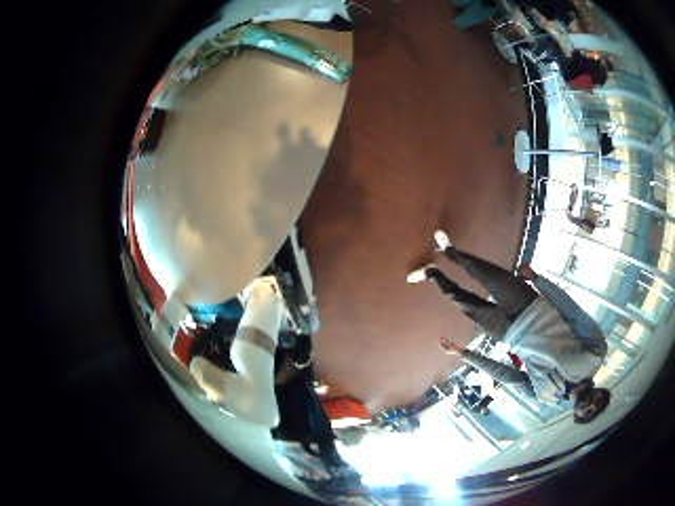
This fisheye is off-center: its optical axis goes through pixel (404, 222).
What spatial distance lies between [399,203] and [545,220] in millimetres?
2462

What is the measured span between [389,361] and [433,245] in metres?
1.675

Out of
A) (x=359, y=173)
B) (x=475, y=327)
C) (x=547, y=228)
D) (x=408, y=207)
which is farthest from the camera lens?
(x=475, y=327)

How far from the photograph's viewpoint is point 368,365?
1487 mm

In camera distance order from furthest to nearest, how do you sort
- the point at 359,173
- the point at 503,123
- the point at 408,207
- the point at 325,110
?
the point at 503,123 > the point at 408,207 > the point at 359,173 > the point at 325,110

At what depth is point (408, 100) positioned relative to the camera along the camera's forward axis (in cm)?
98.1

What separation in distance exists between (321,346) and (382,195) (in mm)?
1515

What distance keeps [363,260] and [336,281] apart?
0.264m

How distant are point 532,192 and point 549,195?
0.958 ft

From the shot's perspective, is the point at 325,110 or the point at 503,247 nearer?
the point at 325,110

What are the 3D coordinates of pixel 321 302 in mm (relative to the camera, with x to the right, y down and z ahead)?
(-650, 618, 1056)

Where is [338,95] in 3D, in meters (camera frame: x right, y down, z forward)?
(-0.115, -0.218, 0.211)

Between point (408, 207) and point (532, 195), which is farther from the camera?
point (532, 195)

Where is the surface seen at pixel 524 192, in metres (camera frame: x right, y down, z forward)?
(1.781, -0.451, 2.003)

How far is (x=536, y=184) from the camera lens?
1955 millimetres

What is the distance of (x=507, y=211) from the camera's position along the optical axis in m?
1.868

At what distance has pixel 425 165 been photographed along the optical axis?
1.179 metres

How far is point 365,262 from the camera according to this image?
3.791ft

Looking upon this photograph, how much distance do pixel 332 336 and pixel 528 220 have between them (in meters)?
3.057

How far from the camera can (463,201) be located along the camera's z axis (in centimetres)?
144.5

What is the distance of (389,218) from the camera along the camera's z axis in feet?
3.783

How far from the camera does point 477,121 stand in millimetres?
1308

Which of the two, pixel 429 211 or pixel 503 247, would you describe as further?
pixel 503 247
